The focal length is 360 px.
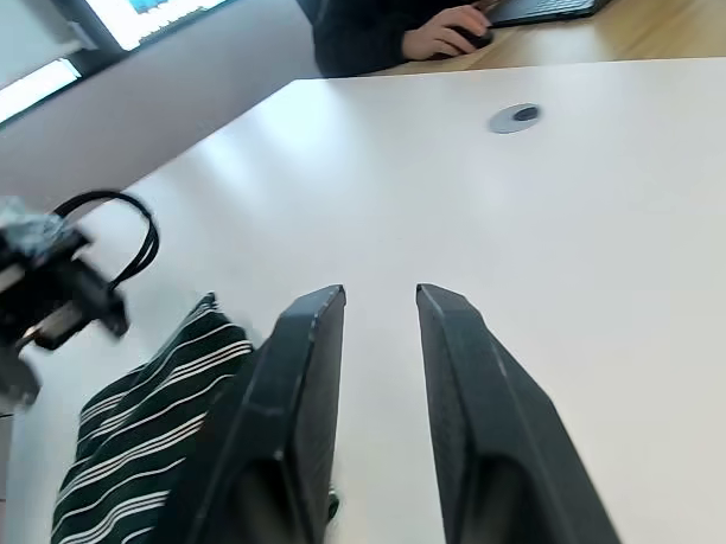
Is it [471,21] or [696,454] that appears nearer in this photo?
[696,454]

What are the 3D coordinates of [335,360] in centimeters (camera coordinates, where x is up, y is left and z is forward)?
(-2.1, 0.7, 8.5)

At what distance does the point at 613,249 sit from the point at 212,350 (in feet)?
0.941

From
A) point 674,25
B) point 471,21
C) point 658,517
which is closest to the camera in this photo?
point 658,517

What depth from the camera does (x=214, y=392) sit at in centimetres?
25.0

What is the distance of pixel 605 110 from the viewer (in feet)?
1.078

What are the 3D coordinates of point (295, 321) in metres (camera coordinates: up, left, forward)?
(-0.011, 0.014, 0.075)

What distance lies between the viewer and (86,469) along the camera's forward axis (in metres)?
0.243

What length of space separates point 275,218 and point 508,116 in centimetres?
28.5

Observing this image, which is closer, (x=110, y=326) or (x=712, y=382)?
(x=712, y=382)

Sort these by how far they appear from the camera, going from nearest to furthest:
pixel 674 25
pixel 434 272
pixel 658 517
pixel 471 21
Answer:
pixel 658 517 < pixel 434 272 < pixel 674 25 < pixel 471 21

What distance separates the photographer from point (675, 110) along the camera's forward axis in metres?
0.290

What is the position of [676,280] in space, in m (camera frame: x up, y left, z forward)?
(-0.005, -0.174, 0.196)

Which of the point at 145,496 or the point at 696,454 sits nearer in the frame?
the point at 696,454

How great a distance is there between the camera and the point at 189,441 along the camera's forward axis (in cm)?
23.0

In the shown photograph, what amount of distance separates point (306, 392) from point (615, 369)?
180 millimetres

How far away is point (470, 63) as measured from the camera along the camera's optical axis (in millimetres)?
555

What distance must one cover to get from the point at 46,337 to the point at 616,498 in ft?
1.020

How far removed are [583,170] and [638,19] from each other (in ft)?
1.042

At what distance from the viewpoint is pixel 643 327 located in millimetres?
185

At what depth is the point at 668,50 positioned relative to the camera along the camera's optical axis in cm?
36.8

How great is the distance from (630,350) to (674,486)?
64mm

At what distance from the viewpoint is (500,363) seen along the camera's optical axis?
6.4cm
